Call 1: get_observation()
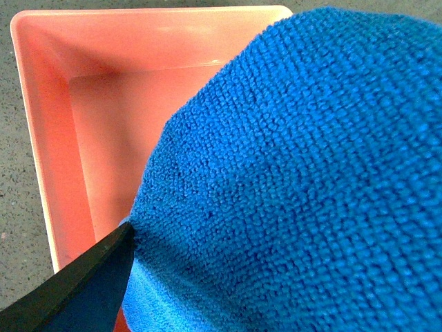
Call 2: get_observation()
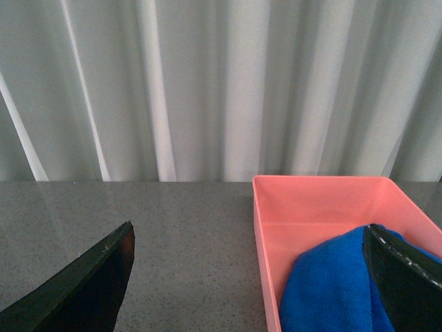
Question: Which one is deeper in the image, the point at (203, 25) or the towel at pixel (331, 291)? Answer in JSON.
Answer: {"estimate": "point at (203, 25)"}

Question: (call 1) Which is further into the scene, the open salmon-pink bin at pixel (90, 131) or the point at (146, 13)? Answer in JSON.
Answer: {"estimate": "open salmon-pink bin at pixel (90, 131)"}

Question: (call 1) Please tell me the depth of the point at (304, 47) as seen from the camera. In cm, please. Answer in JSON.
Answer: {"estimate_cm": 6.7}

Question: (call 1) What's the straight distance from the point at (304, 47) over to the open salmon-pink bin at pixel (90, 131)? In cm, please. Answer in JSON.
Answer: {"estimate_cm": 28.3}

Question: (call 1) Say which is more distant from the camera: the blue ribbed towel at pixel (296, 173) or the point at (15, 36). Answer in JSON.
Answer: {"estimate": "point at (15, 36)"}

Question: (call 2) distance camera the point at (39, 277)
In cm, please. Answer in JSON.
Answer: {"estimate_cm": 41.7}

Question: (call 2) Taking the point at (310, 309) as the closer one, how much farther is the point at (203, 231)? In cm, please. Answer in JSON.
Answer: {"estimate_cm": 17.8}

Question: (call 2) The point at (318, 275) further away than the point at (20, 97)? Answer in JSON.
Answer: {"estimate": false}

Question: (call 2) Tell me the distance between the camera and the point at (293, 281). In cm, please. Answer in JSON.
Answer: {"estimate_cm": 38.3}

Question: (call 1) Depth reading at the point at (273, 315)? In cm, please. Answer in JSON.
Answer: {"estimate_cm": 6.4}

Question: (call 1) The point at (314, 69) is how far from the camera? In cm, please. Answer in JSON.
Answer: {"estimate_cm": 6.5}

